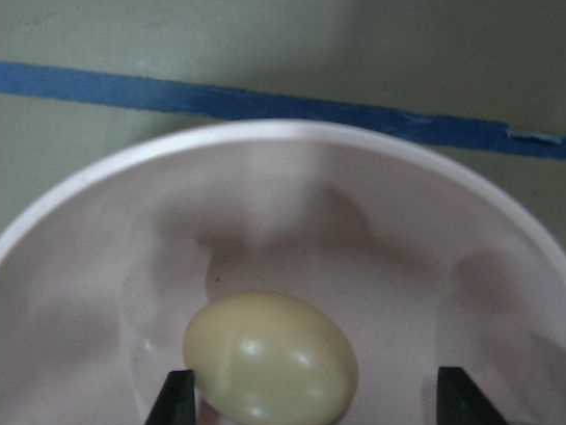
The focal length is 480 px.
Operator: Which has the larger distance to the camera, the spot at pixel (345, 257) or the spot at pixel (365, 153)?
Robot: The spot at pixel (345, 257).
Operator: How far off is the spot at pixel (174, 382) from whoever took this picture in inches? Round it.
Robot: 5 inches.
Operator: How far away from the viewer does the spot at pixel (468, 382) sit in inches? Round it.
Robot: 5 inches.
Operator: quick q: the spot at pixel (28, 372) farther from cam than the spot at pixel (138, 376)?
Robot: No.
Operator: Estimate how far from the lens the spot at pixel (158, 291) is. Answer in inches. Round it.
Robot: 6 inches.
Operator: What's the as-the-crow-flies distance from the spot at pixel (468, 382) to the spot at pixel (174, 382) in inches? Round it.
Robot: 3 inches.
